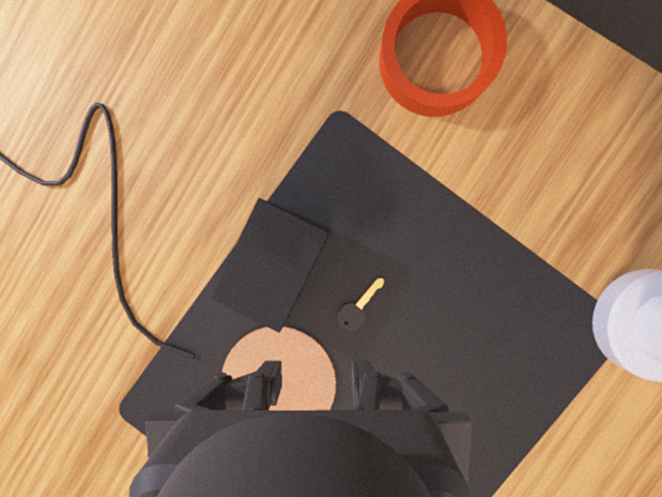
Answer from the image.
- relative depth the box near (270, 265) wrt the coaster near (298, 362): -0.041 meters
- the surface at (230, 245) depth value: 0.308 meters
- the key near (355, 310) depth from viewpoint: 0.303 meters
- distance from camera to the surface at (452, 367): 0.305 meters
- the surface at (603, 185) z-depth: 0.293 meters
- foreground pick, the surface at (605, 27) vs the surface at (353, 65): the surface at (353, 65)
